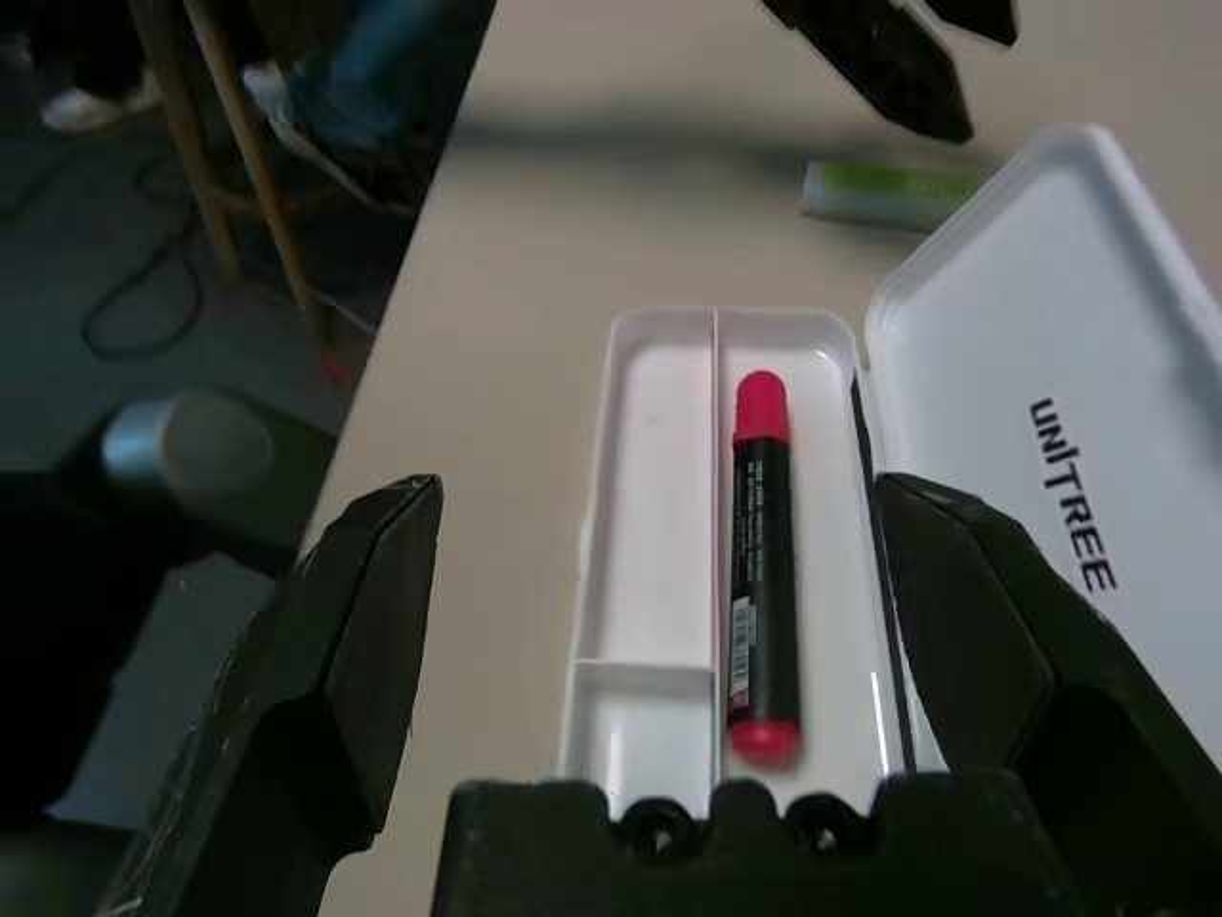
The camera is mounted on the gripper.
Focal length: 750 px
Input: How wide must the gripper open to fit around the marker located at (766,698)?
Output: 1.7 centimeters
Input: Kindly provide the distance between the lid located at (1045,339) and the marker located at (766,698).
Output: 11.8 centimeters
